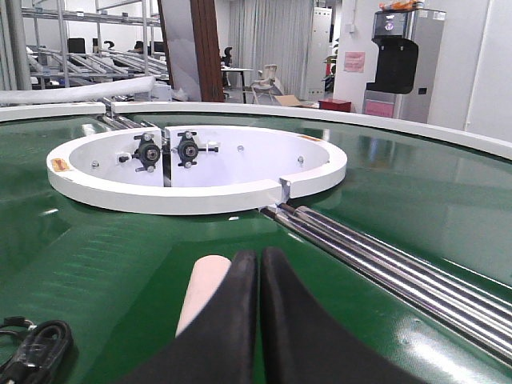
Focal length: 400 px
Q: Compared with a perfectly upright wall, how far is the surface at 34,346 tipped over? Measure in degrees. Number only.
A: 89
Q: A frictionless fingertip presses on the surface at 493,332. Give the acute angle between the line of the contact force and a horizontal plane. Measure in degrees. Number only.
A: 89
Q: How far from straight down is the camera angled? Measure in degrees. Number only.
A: 70
